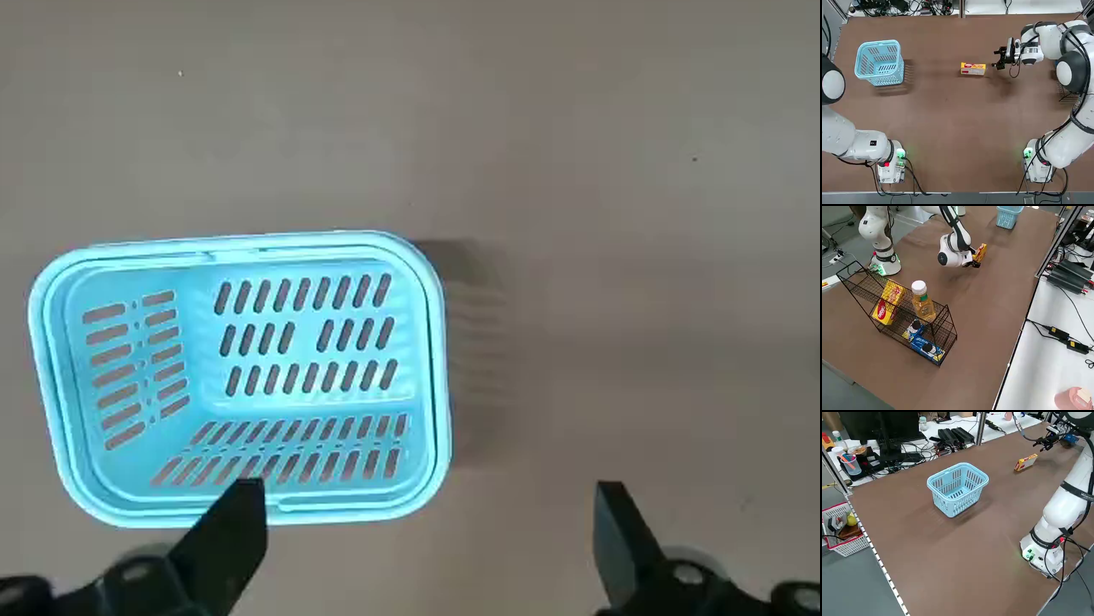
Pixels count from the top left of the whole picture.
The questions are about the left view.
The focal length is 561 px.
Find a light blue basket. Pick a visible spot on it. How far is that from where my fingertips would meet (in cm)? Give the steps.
Where the fingertips would meet: at (433, 490), depth: about 15.6 cm
Light blue basket: at (245, 364), depth: about 61.9 cm
Forward = object depth - fingertip depth = 61.9 - 15.6 = 46.3 cm
Right of the fingertips: about -23.4 cm
Down from the fingertips: about 1.2 cm
Total distance = sqrt(forward^2 + right^2 + down^2) = sqrt(46.3^2 + (-23.4)^2 + 1.2^2) = 51.9 cm
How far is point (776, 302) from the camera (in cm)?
60.0
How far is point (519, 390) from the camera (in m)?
0.622
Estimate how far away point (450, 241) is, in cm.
59.4
